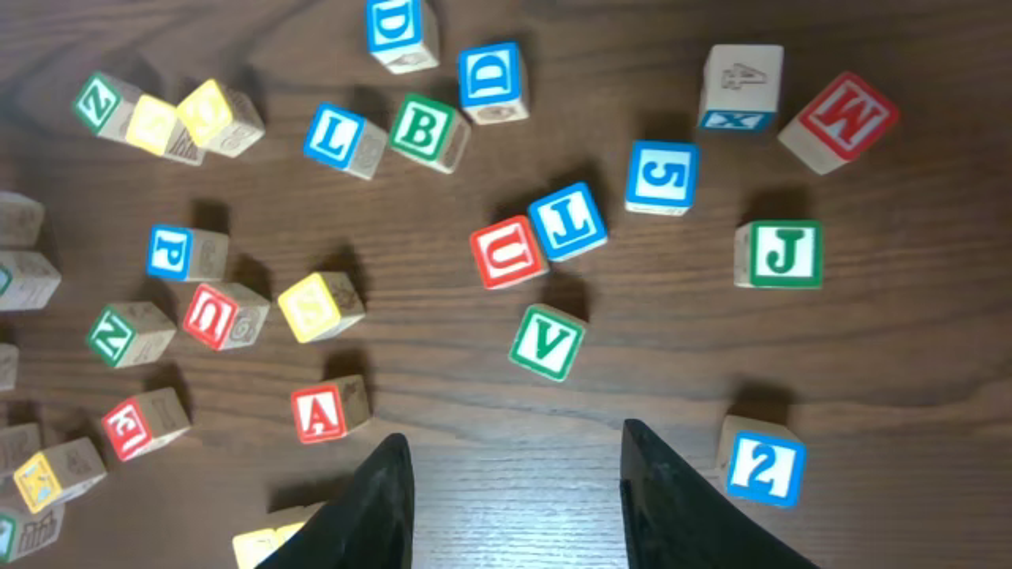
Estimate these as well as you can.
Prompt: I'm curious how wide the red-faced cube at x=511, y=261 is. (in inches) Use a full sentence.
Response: The red-faced cube at x=511, y=261 is roughly 1.3 in across.

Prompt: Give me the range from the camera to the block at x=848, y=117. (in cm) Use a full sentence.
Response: The distance from the camera to the block at x=848, y=117 is 22.1 cm.

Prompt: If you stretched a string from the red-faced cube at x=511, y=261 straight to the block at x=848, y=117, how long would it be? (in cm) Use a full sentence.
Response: The vector from the red-faced cube at x=511, y=261 to the block at x=848, y=117 has a length of 16.2 cm.

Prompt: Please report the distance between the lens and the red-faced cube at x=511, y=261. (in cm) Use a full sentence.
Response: From the viewpoint of this photo, the red-faced cube at x=511, y=261 is 25.6 cm away.

